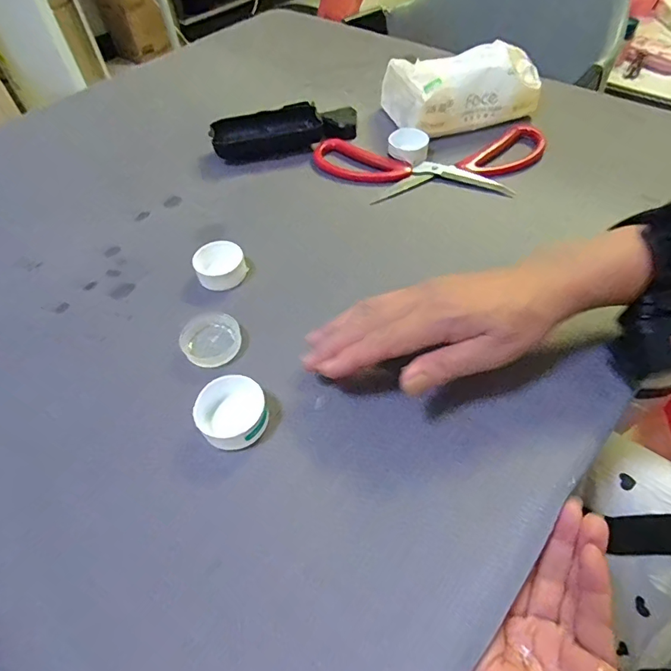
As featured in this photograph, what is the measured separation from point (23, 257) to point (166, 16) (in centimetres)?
227.7

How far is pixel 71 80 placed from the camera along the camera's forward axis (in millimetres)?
2116

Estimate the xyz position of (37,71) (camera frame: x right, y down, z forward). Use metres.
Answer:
(-1.327, -1.176, 2.074)

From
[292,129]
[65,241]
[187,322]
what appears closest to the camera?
[187,322]

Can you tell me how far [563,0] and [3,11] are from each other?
2.110 meters

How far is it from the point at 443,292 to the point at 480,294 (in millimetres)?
21

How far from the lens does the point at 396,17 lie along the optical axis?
1.057 meters

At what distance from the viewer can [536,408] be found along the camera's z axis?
0.943 ft

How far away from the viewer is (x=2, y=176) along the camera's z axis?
0.497m

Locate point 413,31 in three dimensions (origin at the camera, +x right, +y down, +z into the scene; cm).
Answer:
(18.9, -73.6, 112.5)

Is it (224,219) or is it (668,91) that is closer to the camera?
(224,219)

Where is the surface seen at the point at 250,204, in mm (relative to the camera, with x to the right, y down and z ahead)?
(-80, -122, 435)

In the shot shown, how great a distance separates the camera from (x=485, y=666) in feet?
0.713

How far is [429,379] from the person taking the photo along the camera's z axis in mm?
251

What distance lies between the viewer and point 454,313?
250 mm

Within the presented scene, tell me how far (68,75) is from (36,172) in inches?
81.95

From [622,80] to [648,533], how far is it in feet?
4.835

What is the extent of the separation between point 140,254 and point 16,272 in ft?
0.343

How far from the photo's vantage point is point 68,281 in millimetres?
382

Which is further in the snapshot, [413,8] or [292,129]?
[413,8]

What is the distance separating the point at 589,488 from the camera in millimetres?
415

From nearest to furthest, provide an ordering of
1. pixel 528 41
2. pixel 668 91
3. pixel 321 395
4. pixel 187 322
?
1. pixel 321 395
2. pixel 187 322
3. pixel 528 41
4. pixel 668 91

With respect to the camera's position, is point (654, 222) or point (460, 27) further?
point (460, 27)
